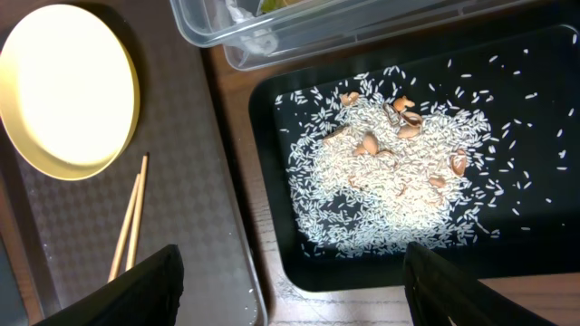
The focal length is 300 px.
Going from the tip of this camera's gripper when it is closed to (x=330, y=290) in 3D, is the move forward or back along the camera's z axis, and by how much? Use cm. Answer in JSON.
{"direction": "forward", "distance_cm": 15.9}

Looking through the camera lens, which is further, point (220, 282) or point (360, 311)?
point (220, 282)

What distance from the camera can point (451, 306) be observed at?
0.069 m

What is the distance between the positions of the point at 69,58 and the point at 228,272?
29.7 centimetres

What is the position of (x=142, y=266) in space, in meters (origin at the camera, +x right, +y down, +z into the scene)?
(-0.038, 0.027, 0.076)

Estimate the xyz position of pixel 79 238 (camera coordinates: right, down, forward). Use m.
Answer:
(-0.255, 0.094, 0.357)

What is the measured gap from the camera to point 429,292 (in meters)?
0.079

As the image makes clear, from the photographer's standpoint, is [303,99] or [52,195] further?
[52,195]

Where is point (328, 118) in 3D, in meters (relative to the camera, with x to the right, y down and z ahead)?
(0.038, -0.040, 0.270)

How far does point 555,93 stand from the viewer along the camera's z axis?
22.7cm

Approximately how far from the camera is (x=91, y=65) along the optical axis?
12.65 inches

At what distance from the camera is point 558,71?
0.225m

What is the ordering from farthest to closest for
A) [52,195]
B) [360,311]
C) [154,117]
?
1. [52,195]
2. [154,117]
3. [360,311]

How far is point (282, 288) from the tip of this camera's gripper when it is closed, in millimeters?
230

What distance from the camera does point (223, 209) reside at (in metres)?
0.307

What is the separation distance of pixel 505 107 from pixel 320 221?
0.183 meters

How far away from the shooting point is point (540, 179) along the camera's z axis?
236 millimetres

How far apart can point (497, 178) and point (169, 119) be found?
1.027ft

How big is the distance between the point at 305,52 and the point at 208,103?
0.351 ft

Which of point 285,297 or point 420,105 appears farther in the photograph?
point 285,297

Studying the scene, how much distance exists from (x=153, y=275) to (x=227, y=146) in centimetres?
22.9

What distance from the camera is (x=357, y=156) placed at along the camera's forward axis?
0.874ft

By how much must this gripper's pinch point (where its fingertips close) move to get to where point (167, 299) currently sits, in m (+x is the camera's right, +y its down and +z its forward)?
(-0.035, 0.005, -0.010)

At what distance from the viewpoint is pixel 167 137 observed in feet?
1.024

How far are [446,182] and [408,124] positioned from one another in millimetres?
60

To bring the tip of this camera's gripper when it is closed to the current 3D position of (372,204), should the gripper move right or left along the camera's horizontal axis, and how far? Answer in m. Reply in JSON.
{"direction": "right", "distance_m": 0.078}

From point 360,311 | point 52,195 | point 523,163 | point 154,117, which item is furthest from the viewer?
point 52,195
